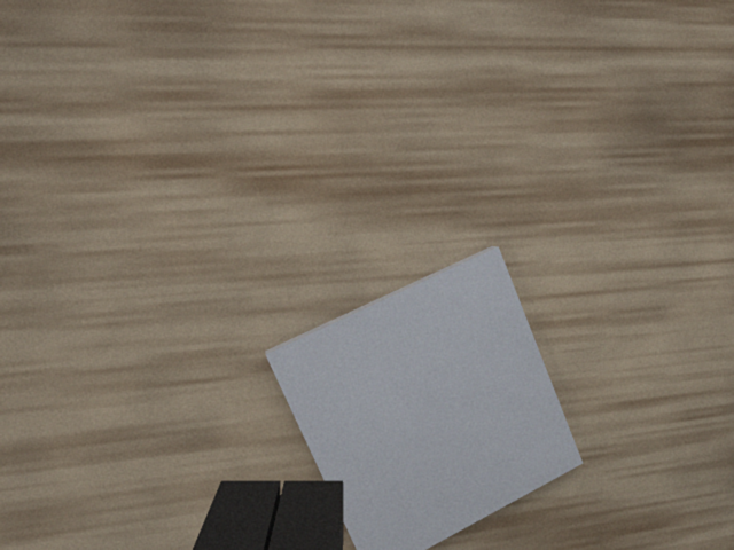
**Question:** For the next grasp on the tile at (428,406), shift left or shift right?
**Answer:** Right.

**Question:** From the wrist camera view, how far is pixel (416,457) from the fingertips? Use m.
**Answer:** Approx. 0.102 m.

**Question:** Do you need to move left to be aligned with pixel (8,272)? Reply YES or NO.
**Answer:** YES.

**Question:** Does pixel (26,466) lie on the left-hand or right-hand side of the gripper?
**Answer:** Left.

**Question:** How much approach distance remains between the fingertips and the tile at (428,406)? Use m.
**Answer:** Approx. 0.090 m.

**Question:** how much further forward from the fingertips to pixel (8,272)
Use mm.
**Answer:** Approx. 78 mm.

